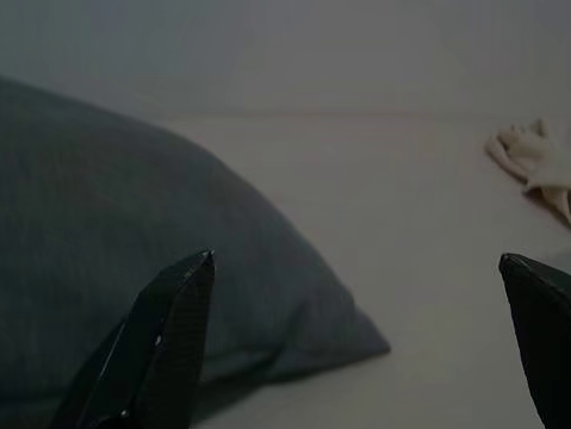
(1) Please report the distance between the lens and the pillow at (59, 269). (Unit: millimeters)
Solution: Approx. 186 mm
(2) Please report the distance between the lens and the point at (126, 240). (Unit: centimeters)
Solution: Approx. 21.2 cm
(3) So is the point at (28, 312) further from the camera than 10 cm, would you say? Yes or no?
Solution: Yes
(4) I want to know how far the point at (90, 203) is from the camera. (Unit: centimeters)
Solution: Approx. 21.6 cm
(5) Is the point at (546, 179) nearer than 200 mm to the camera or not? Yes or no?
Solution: No
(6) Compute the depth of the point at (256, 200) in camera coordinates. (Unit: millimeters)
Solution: Approx. 288 mm
